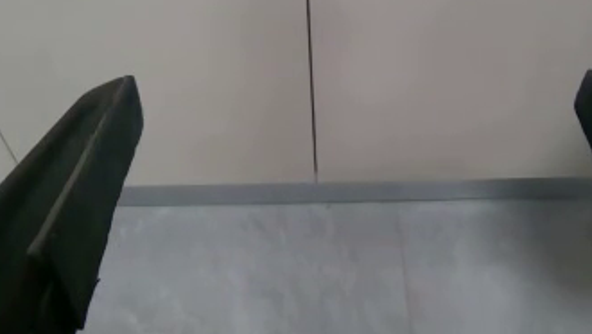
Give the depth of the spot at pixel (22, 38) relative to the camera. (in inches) 26.3 inches from the camera.
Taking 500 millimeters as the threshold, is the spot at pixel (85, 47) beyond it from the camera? Yes.
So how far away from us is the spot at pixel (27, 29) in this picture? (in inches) Roughly 26.0 inches.
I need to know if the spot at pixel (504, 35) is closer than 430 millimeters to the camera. No.
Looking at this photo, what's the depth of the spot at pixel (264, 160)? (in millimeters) Looks like 822 millimeters.
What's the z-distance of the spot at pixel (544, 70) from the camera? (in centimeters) 69.2 centimeters from the camera.
